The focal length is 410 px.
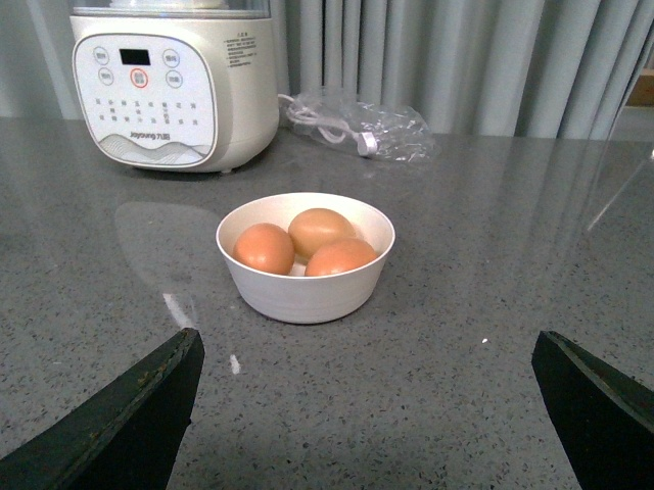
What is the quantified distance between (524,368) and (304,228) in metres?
0.168

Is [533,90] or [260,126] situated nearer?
[260,126]

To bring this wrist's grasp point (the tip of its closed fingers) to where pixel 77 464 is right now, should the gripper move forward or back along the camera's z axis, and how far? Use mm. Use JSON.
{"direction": "back", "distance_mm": 42}

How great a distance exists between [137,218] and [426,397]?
1.026ft

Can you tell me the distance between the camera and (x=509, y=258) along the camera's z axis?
1.110 ft

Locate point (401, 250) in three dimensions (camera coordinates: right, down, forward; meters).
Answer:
(0.062, 0.000, 0.347)

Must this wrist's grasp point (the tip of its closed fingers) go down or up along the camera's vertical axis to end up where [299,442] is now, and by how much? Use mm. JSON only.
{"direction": "down", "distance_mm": 69}

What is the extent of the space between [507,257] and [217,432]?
10.35 inches

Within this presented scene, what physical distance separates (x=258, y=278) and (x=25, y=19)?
708mm

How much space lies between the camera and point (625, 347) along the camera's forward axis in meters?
0.250

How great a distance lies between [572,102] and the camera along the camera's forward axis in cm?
66.2

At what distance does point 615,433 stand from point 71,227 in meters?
0.421

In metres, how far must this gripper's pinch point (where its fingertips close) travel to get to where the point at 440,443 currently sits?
0.124

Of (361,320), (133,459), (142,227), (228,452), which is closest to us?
(133,459)

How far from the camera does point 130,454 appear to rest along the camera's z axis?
7.1 centimetres

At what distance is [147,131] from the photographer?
42.9 centimetres

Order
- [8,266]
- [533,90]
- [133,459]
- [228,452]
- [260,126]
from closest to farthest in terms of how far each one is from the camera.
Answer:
[133,459], [228,452], [8,266], [260,126], [533,90]

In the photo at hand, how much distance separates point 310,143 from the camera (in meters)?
0.611

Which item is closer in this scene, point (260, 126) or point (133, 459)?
point (133, 459)

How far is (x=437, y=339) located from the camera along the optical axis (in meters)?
0.253

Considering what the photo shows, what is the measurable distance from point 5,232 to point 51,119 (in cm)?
47.0

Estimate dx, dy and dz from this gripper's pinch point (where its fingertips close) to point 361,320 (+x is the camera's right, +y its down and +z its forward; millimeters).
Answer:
(14, 24, 168)

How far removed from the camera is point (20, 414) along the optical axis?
202 millimetres

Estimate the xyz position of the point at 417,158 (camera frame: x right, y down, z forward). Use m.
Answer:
(0.121, -0.124, 0.550)

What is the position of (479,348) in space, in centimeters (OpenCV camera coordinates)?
(9.2, 6.0, 24.7)

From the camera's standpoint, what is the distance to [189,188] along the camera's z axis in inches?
17.96
